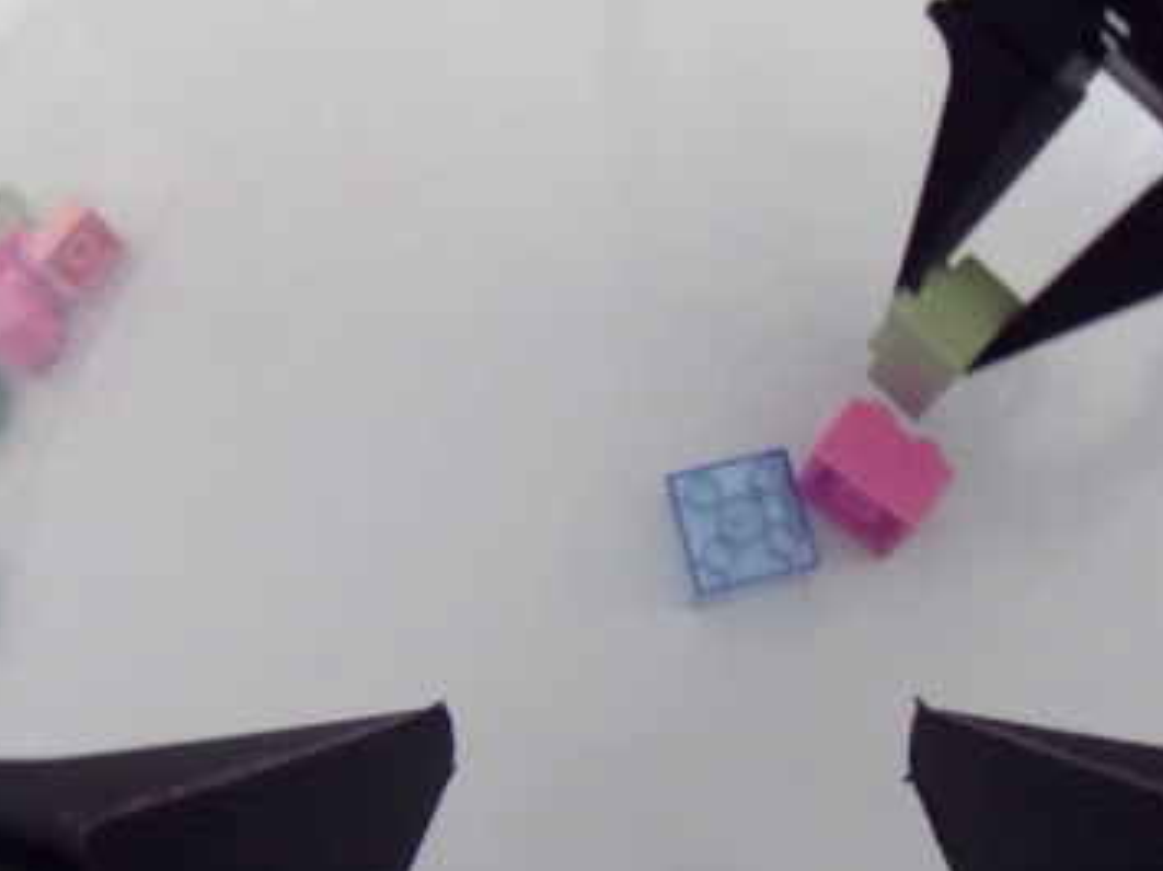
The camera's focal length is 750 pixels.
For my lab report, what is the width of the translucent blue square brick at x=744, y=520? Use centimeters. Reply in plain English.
Close to 3.1 cm.
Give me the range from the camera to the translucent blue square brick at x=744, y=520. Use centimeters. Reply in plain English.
I'd say 18.1 cm.
